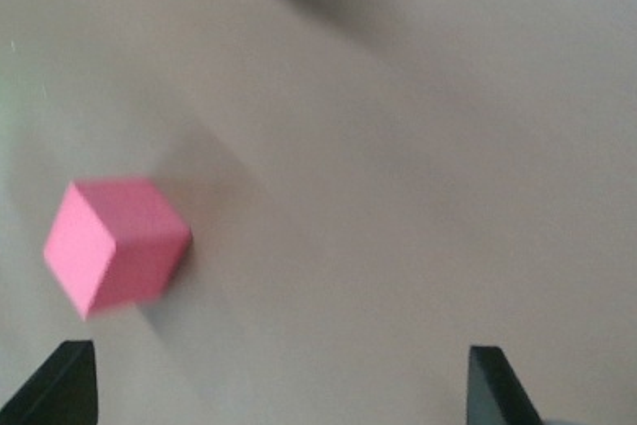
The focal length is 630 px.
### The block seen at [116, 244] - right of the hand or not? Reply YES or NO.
NO

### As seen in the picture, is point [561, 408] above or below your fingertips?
below

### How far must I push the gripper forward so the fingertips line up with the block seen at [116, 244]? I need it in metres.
0.201 metres

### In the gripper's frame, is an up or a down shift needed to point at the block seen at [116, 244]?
down

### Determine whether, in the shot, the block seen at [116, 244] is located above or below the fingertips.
above

